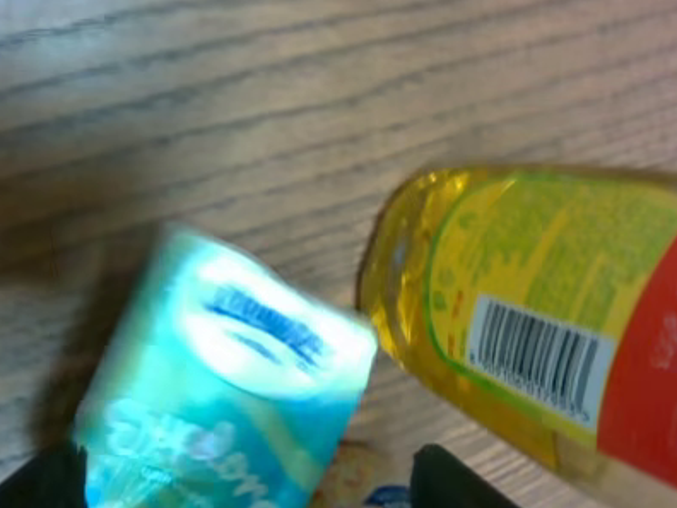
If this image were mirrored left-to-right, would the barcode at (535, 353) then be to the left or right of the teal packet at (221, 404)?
left
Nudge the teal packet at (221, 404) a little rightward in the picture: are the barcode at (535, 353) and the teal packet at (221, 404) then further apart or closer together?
closer together
